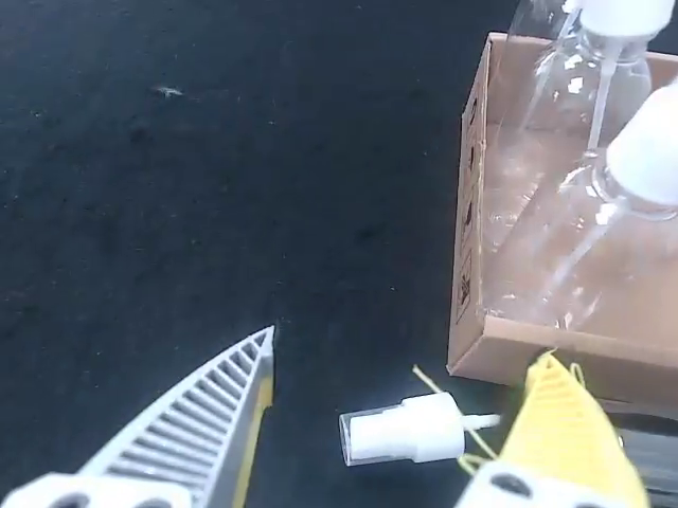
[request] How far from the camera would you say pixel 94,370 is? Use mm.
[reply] approximately 200 mm
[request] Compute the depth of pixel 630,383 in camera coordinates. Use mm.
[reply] approximately 174 mm
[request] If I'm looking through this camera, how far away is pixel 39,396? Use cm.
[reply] approximately 19.5 cm
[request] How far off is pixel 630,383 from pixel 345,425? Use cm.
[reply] approximately 10.5 cm
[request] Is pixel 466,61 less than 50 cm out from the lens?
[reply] yes
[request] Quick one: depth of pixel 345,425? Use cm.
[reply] approximately 18.8 cm
